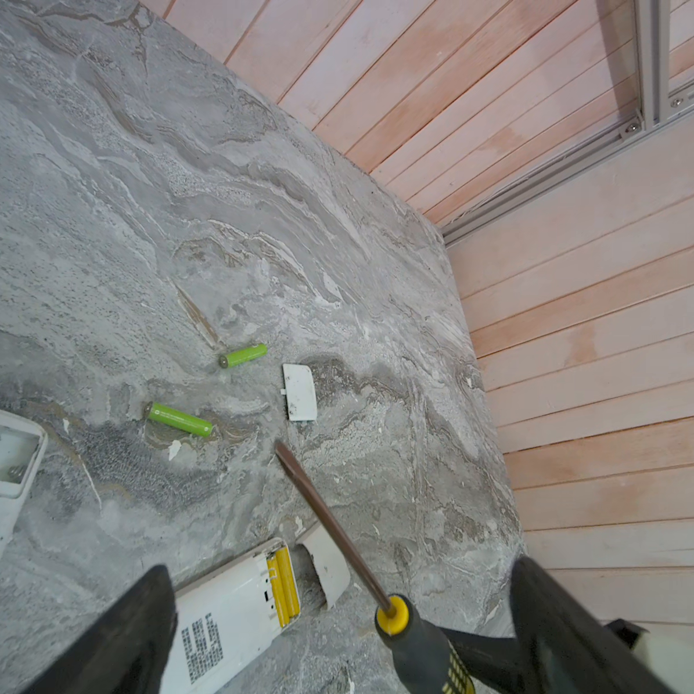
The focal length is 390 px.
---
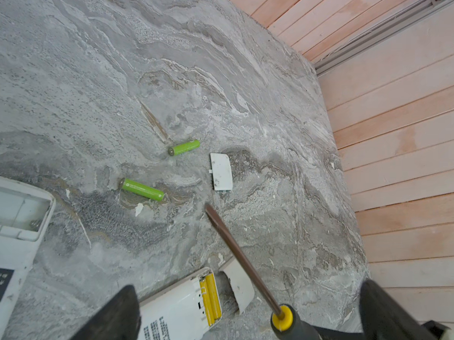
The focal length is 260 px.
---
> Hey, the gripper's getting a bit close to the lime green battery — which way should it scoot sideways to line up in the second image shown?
left
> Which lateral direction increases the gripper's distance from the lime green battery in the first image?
right
